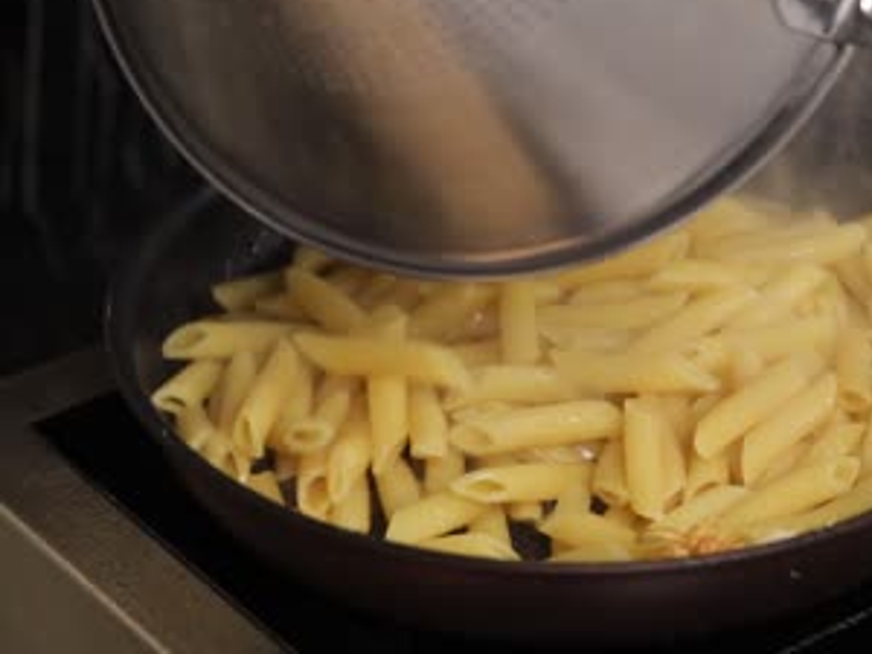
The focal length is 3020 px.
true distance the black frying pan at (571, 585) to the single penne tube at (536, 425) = 95 mm
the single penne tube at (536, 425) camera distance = 921 mm
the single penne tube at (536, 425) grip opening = 12 mm
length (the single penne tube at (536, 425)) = 53 mm
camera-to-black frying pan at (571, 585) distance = 836 mm
